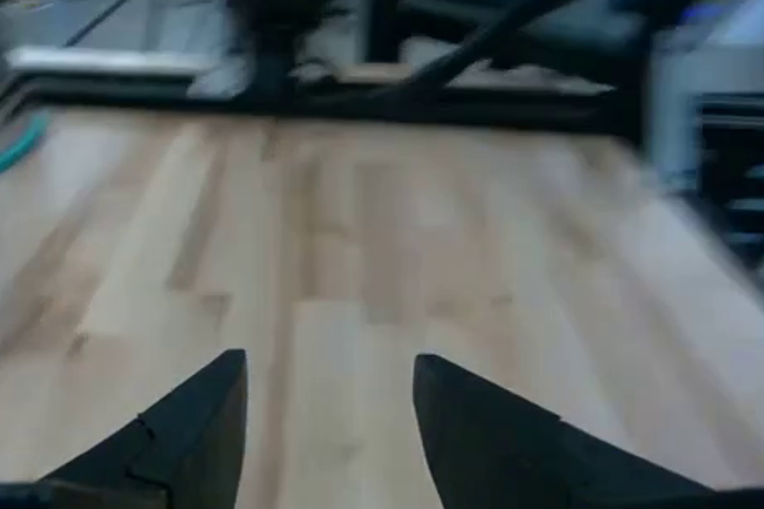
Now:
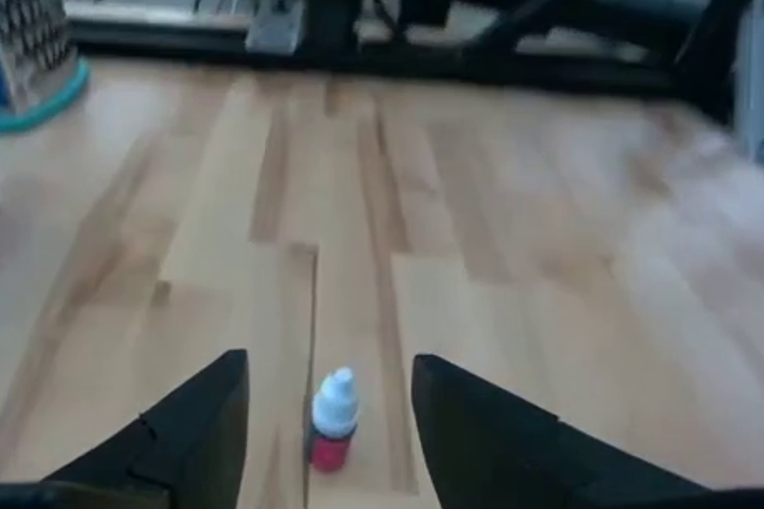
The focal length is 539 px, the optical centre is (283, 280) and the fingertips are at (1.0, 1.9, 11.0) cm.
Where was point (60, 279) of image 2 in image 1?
out of view
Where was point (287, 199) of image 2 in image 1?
[210, 248]
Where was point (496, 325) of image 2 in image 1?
[382, 367]
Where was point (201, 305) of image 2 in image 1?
[114, 355]
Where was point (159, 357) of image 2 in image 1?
[71, 406]
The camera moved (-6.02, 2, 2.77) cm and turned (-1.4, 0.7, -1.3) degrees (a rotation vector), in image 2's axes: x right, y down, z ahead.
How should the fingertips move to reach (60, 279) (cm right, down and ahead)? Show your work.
Same point in image 1: out of view, so can't triangulate
Depth ≈ 29.4 cm
Right of the camera = (x - centre x) × depth / focal length = (60 - 283) × 29.4 / 539 = -12.2 cm
Down from the camera = (y - centre y) × depth / focal length = (279 - 280) × 29.4 / 539 = -0.1 cm
Offset = (right, down, depth) - fingertips = (-12.2, -0.1, 29.4) - (1.0, 1.9, 11.0) = (-13.2, -2.0, 18.4) cm
If I closed now, would that point be between the fingertips? no
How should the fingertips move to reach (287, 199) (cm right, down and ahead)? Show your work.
Same point in image 1: (210, 248)
Lens distortion: small
Without the rotation = (210, 248) rotated by (1.4, -0.7, 1.3) degrees = (204, 233)
Shift in x = 204 - 287 = -83 px
Pixels from centre = 204 - 283 = -79 px
Depth = (focal length × move right - pixels from centre × move ahead) / shift = (539 × (-6.02) - (-79) × 2.77) / (-83) = (-3244.78 - (-218.83)) / (-83) = -3025.95 / (-83) = 36.5 cm
Right of the camera = (x - centre x) × depth / focal length = (287 - 283) × 36.5 / 539 = 0.3 cm
Down from the camera = (y - centre y) × depth / focal length = (199 - 280) × 36.5 / 539 = -5.5 cm
Offset = (right, down, depth) - fingertips = (0.3, -5.5, 36.5) - (1.0, 1.9, 11.0) = (-0.7, -7.4, 25.5) cm
If I closed now, would that point be between the fingertips? no
